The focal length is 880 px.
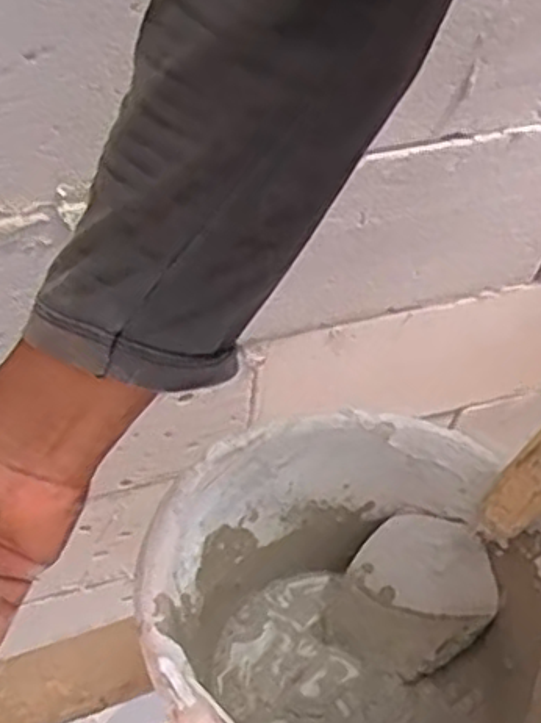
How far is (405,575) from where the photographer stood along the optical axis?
1.843 ft

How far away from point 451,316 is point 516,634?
0.488m

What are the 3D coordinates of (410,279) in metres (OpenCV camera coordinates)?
(0.137, -0.080, 0.877)

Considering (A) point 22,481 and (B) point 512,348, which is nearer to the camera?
(A) point 22,481

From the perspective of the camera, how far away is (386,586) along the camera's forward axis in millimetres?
564

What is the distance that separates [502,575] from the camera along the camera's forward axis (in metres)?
0.532

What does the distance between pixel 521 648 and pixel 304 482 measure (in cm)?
16.2

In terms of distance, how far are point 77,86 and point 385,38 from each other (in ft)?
1.085

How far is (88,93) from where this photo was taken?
60.0 centimetres

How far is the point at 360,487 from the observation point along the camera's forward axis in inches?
22.33

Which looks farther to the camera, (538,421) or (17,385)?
(538,421)

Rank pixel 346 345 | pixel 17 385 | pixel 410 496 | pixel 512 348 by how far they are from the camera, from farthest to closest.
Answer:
pixel 512 348 > pixel 346 345 > pixel 410 496 > pixel 17 385

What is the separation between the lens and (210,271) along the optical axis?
1.150 feet

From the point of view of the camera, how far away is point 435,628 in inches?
21.75

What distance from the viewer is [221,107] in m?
0.314

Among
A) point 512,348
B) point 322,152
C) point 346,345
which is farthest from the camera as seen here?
point 512,348

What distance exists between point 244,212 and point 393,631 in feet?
1.078

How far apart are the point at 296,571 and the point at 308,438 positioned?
107 mm

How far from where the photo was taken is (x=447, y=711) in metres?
0.542

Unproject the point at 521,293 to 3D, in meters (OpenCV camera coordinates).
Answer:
(0.268, -0.072, 0.963)

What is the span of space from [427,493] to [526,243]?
0.432m

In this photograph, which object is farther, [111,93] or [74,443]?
[111,93]

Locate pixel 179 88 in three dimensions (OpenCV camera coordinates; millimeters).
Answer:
(-33, -97, 318)
